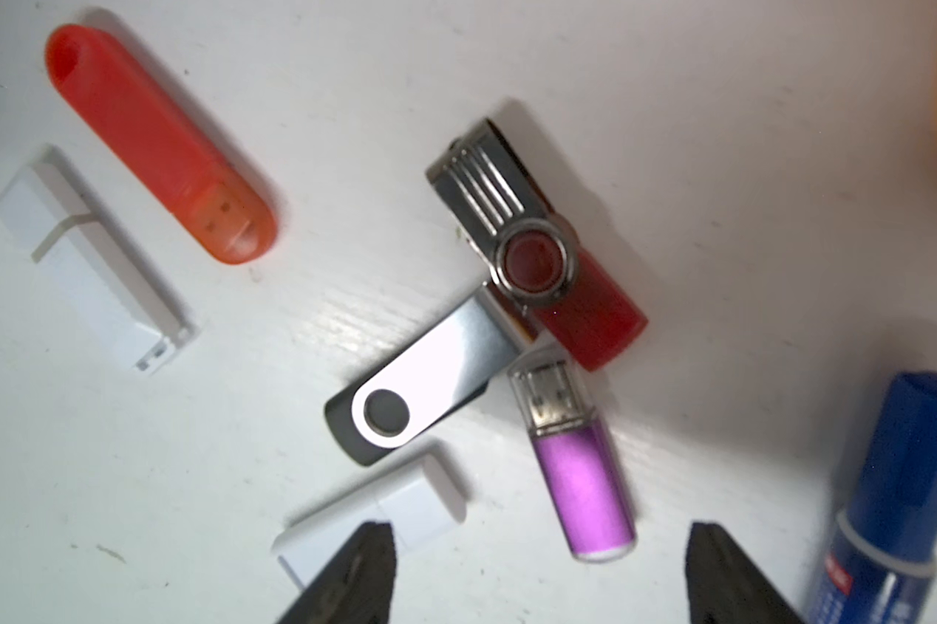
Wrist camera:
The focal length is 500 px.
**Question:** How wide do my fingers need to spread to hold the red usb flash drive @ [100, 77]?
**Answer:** 0.019 metres

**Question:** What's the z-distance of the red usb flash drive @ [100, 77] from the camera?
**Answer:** 0.116 metres

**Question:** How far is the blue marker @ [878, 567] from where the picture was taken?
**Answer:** 0.104 metres

